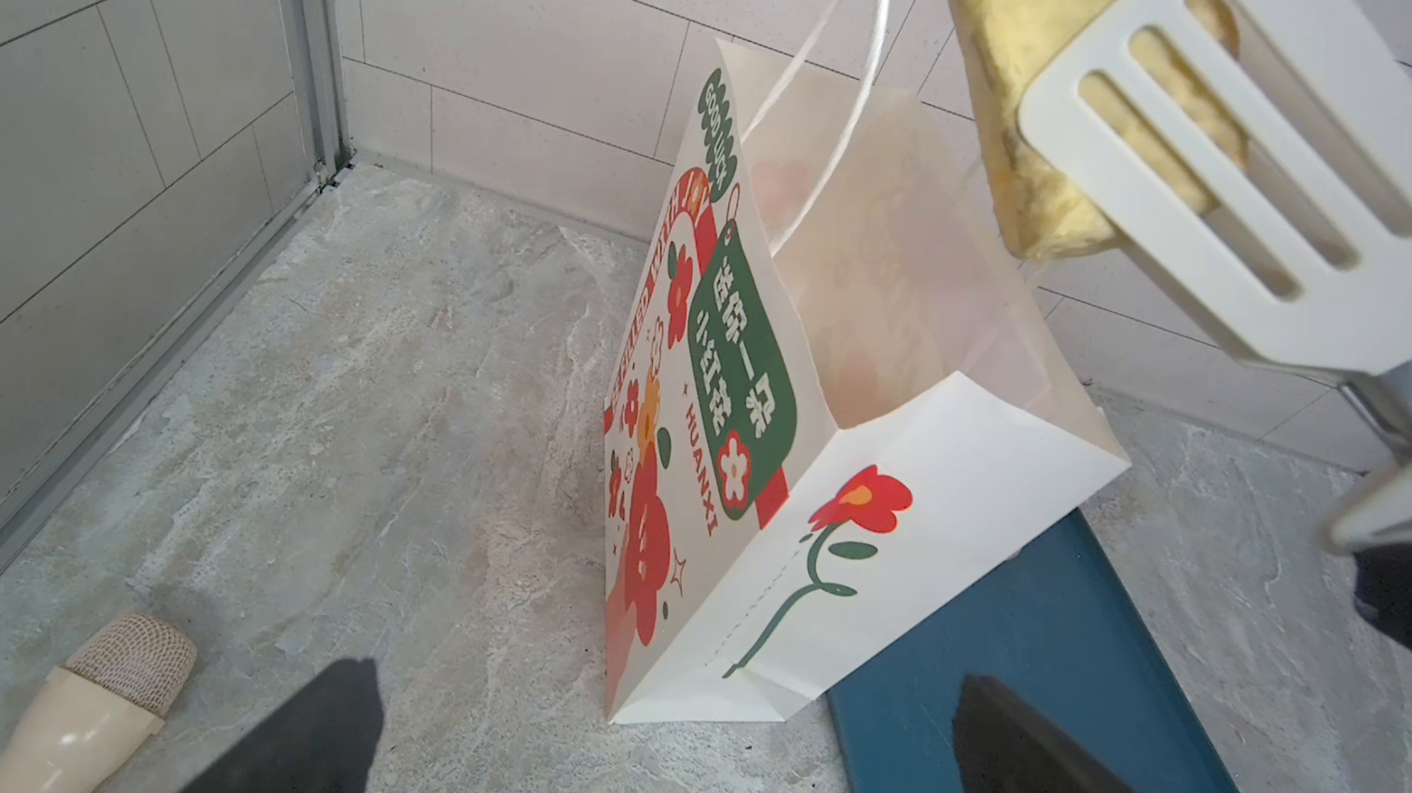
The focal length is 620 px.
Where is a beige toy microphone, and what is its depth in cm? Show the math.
Position in the image: (105, 699)
Edge pixels: (23, 717), (96, 787)
Span in pixels = √((96 - 23)² + (787 - 717)²) = 101 px
True span ≈ 4.3 cm
Depth = focal length · true span / span in pixels = 620 · 4.3 / 101 = 26.4 cm
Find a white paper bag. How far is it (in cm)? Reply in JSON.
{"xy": [821, 540], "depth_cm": 21.2}
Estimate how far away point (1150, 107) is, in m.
0.124
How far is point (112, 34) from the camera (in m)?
0.377
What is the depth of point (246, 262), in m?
0.521
